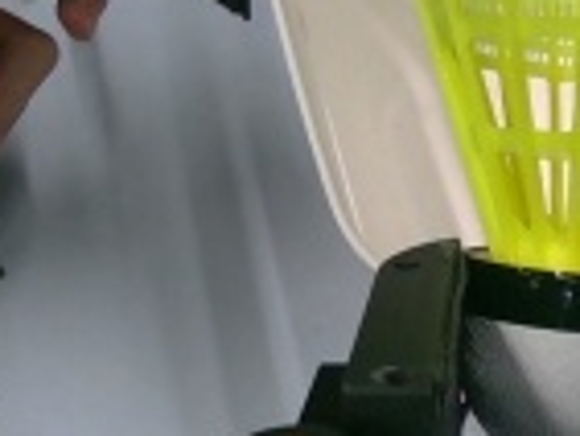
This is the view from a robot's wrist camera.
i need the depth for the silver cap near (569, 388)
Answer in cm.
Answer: Approx. 8.0 cm
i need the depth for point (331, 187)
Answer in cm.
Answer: Approx. 20.2 cm
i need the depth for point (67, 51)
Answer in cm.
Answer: Approx. 43.2 cm
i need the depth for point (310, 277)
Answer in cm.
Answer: Approx. 35.8 cm
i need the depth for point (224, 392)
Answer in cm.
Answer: Approx. 34.5 cm
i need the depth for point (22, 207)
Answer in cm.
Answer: Approx. 40.0 cm
